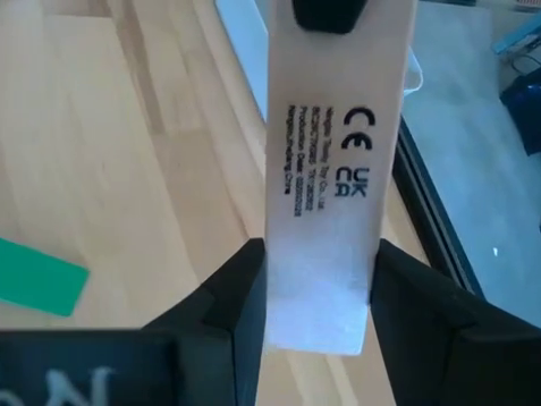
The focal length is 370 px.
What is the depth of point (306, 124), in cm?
8.3
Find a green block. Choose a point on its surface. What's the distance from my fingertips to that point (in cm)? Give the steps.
Where the fingertips would meet: pixel (310, 266), depth ≈ 10.9 cm
Green block: pixel (2, 271), depth ≈ 19.6 cm
Ahead = object depth - fingertip depth = 19.6 - 10.9 = 8.7 cm
Right of the fingertips ≈ -15.7 cm
Down from the fingertips ≈ 1.8 cm
Total distance = √(ahead² + right² + down²) = √(8.7² + (-15.7)² + 1.8²) = 18.0 cm
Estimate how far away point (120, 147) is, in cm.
26.8
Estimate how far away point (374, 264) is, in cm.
9.3
